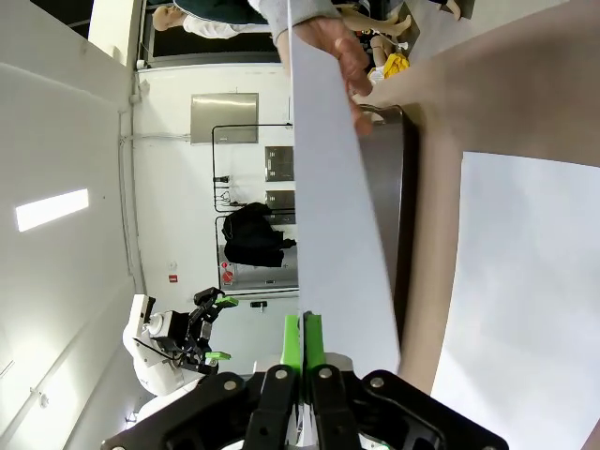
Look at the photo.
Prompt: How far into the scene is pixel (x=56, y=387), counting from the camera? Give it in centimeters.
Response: Pixel (x=56, y=387) sits about 197.8 centimeters away.

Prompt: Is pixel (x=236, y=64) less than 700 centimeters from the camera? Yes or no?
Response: Yes

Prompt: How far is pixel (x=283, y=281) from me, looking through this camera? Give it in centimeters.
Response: Roughly 458.9 centimeters from the viewpoint.

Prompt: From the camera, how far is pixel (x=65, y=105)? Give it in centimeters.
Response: Close to 230.0 centimeters.

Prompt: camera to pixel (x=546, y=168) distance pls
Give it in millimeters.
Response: Somewhere near 196 millimeters.

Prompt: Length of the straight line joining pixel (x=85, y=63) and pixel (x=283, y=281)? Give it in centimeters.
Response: Roughly 361.1 centimeters in a straight line.

